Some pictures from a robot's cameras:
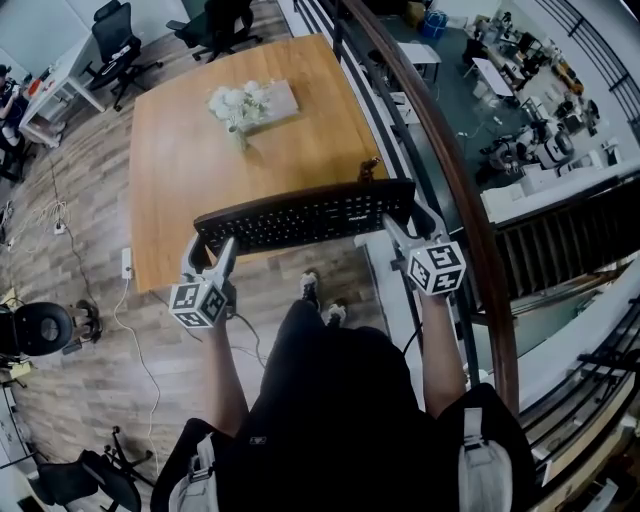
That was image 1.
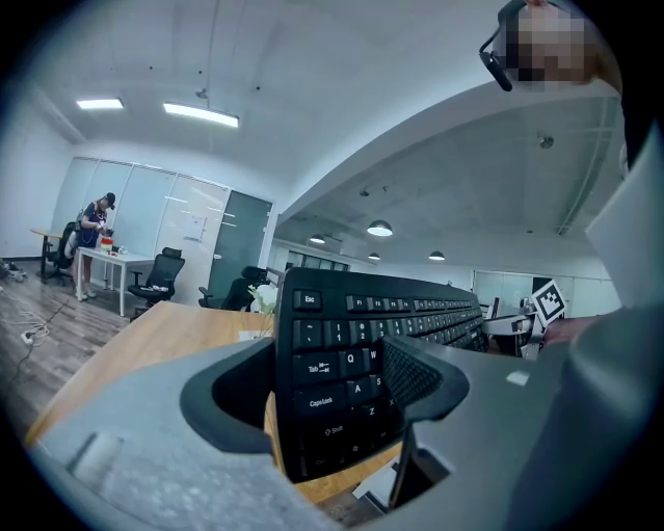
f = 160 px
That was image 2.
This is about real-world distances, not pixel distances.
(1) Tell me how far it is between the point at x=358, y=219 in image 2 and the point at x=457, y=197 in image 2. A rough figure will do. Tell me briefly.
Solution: I'd say 3.4 meters.
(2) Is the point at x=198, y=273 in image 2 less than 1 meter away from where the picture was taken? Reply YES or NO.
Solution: NO.
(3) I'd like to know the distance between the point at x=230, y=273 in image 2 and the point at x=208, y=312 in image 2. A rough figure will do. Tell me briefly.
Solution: Around 2.4 meters.
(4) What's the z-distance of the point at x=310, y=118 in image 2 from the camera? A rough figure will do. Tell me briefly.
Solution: Estimated at 2.0 meters.
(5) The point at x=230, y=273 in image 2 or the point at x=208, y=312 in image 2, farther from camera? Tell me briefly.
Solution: The point at x=230, y=273 in image 2.
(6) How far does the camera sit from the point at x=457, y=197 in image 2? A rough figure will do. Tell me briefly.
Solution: 3.1 meters from the camera.
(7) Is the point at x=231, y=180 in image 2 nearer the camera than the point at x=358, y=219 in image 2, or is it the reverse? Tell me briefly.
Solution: The point at x=231, y=180 in image 2 is in front.
